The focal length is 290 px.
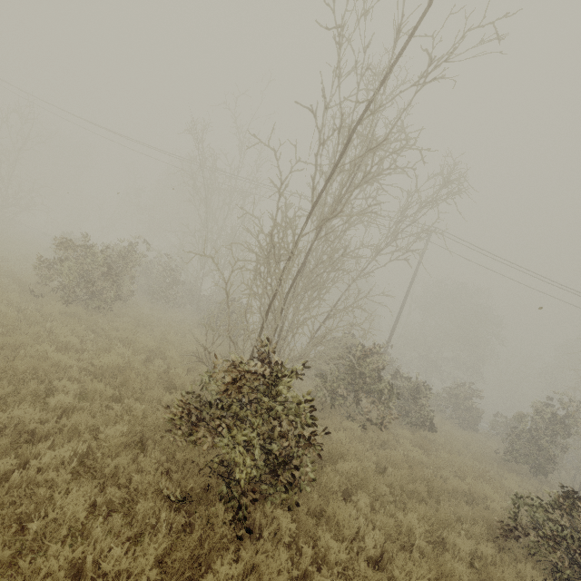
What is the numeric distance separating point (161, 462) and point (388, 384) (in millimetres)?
8332

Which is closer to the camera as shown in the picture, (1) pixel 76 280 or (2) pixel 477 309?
(1) pixel 76 280

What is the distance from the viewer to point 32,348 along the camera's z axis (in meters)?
6.41

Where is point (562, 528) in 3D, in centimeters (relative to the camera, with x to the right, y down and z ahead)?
(566, 496, 605)

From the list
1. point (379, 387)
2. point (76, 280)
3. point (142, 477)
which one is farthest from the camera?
point (76, 280)

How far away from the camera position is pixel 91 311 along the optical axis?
1171 cm

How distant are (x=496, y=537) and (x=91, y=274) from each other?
15.3m

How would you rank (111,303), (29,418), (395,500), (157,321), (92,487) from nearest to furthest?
(92,487) < (29,418) < (395,500) < (111,303) < (157,321)

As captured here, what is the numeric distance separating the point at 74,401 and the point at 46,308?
215 inches

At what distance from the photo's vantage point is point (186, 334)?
13.8 m

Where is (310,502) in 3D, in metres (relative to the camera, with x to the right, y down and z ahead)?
(0.35, 3.77, 5.16)

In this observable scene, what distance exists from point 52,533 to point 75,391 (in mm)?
3297

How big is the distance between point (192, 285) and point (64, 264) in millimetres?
11910

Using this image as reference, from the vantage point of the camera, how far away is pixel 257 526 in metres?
4.27

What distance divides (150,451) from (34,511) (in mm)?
1673

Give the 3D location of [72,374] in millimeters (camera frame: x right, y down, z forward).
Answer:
(-4744, 1825, 6312)

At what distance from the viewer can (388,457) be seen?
8547mm

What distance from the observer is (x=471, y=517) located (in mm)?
7043

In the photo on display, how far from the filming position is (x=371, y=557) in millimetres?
4664

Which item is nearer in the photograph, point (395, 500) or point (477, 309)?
point (395, 500)

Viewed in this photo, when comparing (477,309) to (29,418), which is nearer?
(29,418)
